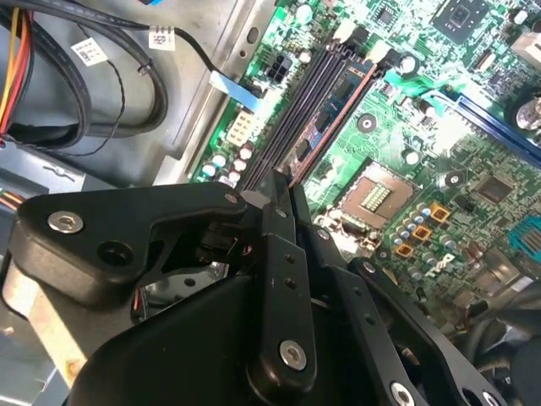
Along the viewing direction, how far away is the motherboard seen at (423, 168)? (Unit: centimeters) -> Roughly 22.3 centimeters.
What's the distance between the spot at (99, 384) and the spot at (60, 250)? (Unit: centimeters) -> Roughly 2.6 centimeters.
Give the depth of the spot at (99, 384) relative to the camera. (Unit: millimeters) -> Roughly 50 millimeters.
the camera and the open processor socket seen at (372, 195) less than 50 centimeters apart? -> Yes.
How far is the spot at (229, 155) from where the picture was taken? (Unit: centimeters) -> Roughly 21.5 centimeters.
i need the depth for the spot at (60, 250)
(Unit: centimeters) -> Roughly 6.2 centimeters.
